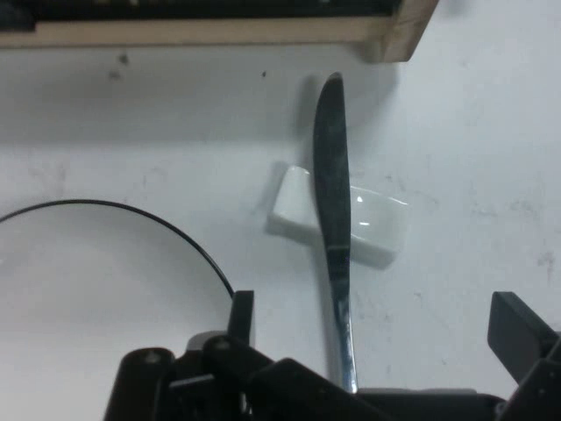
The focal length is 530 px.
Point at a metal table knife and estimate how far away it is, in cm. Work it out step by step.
Location: (330, 126)
Endpoints: (322, 234), (349, 232)
Apparent span = sqrt((349 - 322)^2 + (234 - 232)^2) = 27 px
Physical span ≈ 1.4 cm
Distance = focal length * physical span / apparent span = 530 * 1.4 / 27 = 27.5 cm
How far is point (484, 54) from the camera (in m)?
0.313
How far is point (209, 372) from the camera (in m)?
0.123
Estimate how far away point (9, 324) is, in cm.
28.3
